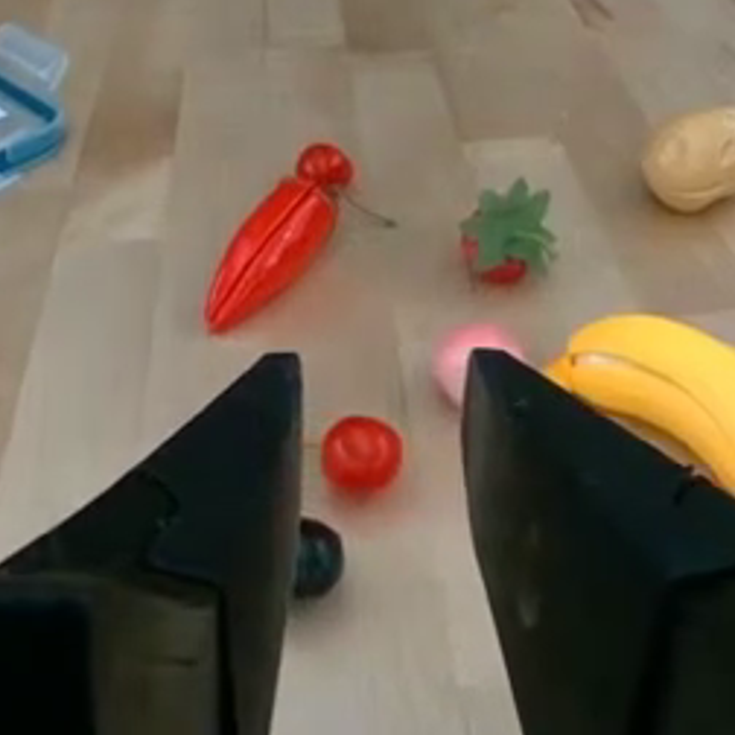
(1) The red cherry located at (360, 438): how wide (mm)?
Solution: 24 millimetres
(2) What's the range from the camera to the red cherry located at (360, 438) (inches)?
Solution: Around 12 inches.
